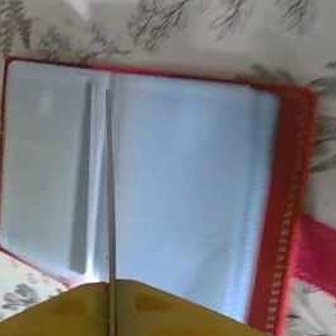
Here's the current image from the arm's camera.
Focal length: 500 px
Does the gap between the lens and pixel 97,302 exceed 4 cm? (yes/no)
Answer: yes
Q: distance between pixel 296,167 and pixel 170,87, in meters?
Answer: 0.053 m
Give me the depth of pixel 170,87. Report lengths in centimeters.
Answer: 18.5 cm
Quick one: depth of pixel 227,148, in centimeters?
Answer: 17.6 cm
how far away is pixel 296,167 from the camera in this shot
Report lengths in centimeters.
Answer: 16.5 cm
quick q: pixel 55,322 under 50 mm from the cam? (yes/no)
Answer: no
